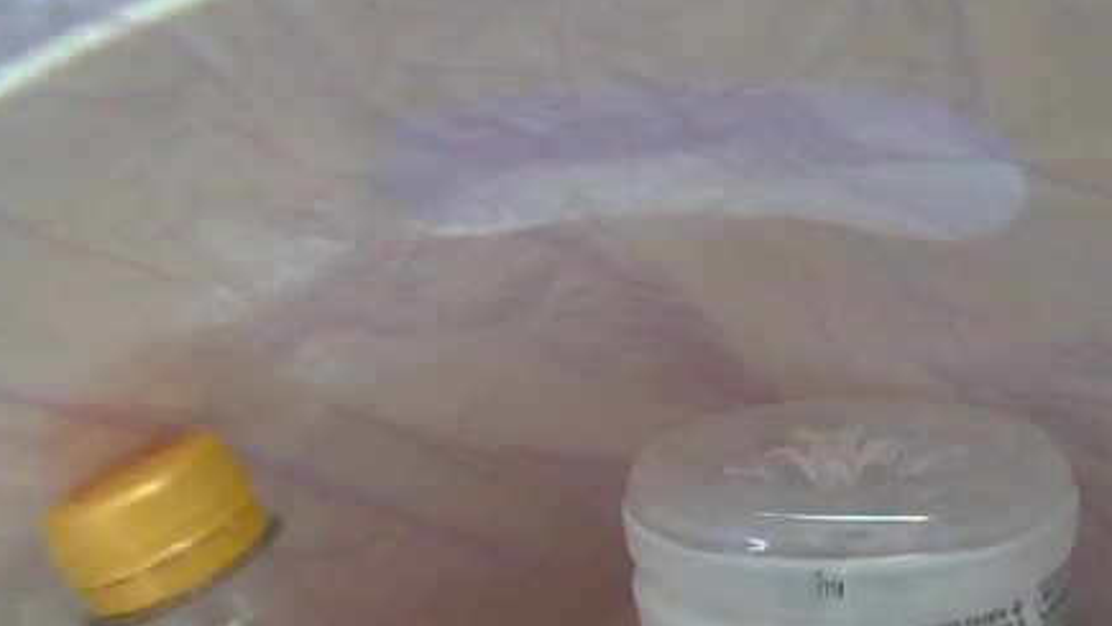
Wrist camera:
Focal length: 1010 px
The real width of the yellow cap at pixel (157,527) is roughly 31 mm.
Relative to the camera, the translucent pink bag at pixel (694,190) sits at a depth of 148 mm.
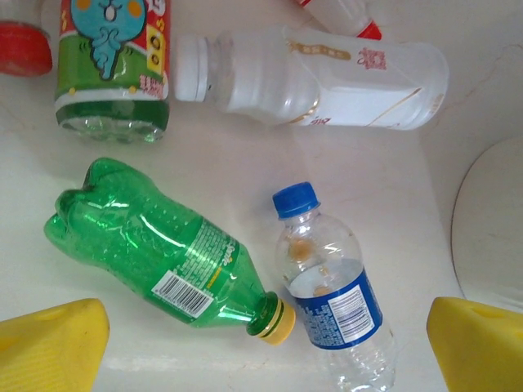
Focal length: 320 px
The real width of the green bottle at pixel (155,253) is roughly 56 mm.
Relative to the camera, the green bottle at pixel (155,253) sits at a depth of 173 mm.
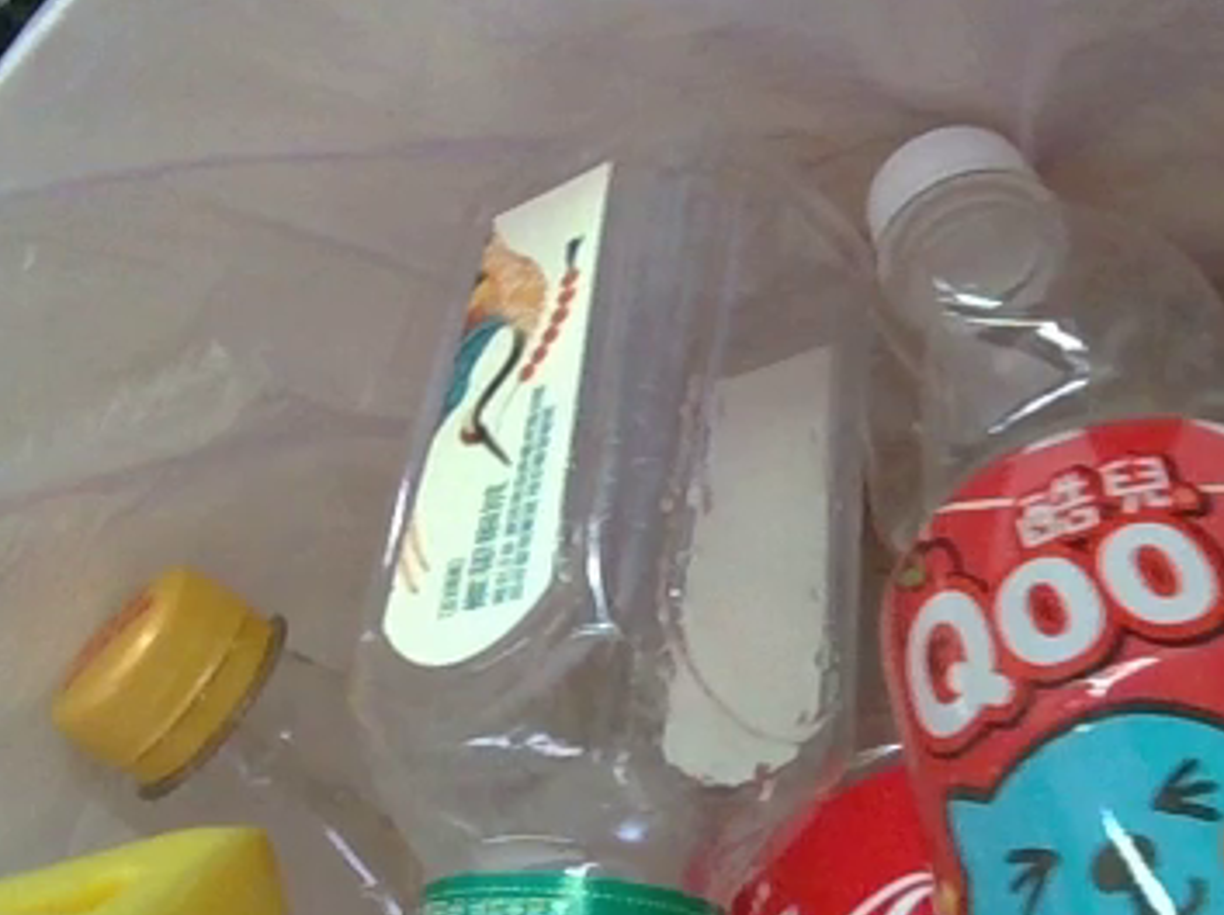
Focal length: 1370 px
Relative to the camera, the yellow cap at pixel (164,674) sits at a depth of 194 mm.
